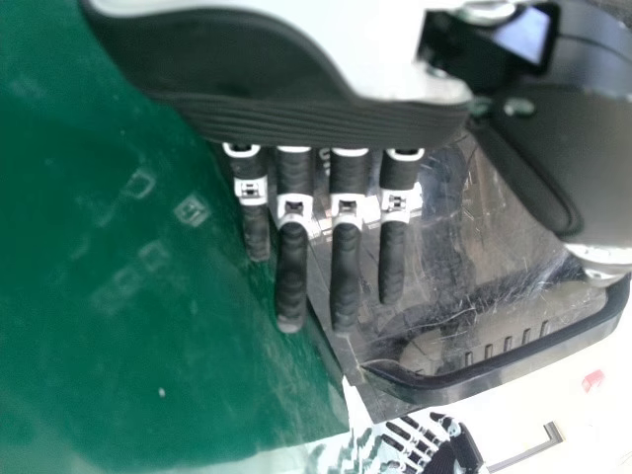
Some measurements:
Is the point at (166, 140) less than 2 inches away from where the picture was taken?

no

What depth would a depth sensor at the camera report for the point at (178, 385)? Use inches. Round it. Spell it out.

three inches

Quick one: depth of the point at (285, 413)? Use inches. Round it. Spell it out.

six inches

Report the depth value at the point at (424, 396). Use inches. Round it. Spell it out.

nine inches

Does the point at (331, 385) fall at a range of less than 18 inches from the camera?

yes

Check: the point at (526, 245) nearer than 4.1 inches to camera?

no

